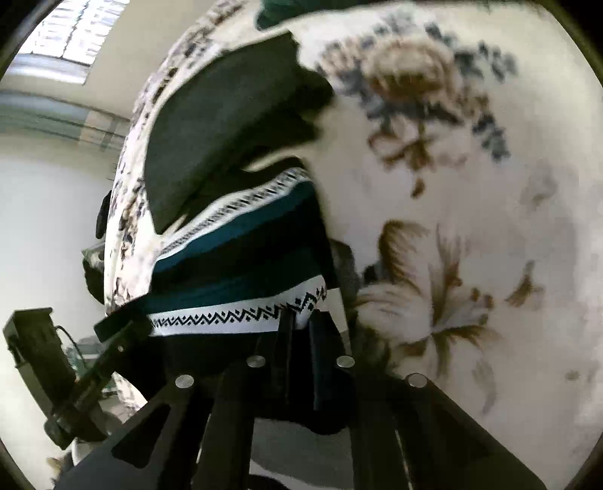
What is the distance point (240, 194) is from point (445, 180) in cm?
18.8

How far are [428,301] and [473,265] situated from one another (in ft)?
0.145

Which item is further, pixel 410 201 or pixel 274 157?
pixel 274 157

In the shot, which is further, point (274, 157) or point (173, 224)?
point (173, 224)

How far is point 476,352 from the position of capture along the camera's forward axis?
0.125 metres

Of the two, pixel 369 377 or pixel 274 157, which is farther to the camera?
pixel 274 157

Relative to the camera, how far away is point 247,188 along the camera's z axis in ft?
0.728

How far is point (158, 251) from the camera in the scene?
35.4cm

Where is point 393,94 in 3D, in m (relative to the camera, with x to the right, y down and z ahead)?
(0.086, -0.153, 0.172)

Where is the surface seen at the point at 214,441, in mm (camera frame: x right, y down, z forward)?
(-23, 49, 42)

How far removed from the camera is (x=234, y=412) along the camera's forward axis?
5.4 centimetres

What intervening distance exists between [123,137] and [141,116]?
1081 millimetres

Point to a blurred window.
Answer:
[71, 34]

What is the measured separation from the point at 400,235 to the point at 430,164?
6.5 centimetres

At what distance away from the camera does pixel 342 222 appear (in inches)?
7.75

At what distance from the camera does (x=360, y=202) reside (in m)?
0.189

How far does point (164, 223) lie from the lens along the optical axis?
325mm

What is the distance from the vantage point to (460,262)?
141 millimetres
